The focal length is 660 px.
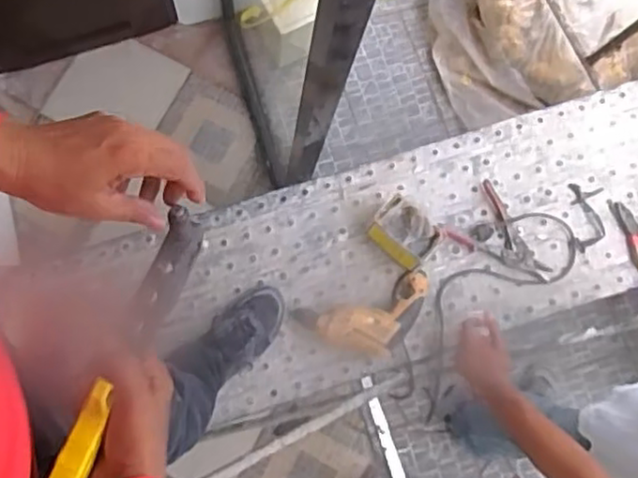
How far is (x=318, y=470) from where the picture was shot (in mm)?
2432

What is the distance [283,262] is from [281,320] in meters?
0.14

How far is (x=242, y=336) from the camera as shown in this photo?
4.467 feet

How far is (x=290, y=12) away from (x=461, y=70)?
30.70 inches

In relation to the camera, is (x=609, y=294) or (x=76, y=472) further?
(x=609, y=294)

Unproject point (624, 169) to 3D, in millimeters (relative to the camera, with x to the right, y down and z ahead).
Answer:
(700, -171, 1585)

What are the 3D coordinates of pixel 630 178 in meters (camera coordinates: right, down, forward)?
(0.708, -0.149, 1.578)

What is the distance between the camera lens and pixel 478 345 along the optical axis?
143.0 cm

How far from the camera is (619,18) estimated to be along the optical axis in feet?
7.81

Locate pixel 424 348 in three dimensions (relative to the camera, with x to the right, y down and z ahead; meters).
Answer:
(0.219, 0.222, 1.486)

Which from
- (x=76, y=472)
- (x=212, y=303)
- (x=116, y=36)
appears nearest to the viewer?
(x=76, y=472)

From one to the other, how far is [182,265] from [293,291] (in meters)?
0.91

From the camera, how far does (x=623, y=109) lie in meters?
1.62

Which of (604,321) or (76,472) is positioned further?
(604,321)

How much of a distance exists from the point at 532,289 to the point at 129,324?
114.4 centimetres

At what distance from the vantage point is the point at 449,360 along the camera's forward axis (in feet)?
4.79

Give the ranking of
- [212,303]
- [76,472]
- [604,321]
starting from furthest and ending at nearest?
[212,303] > [604,321] > [76,472]

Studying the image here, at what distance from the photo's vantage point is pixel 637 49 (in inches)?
93.55

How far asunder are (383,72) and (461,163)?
3.898ft

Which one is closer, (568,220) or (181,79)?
(568,220)

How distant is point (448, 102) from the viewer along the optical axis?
2615 mm

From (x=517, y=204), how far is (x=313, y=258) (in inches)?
18.76

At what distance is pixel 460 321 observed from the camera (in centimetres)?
148.5
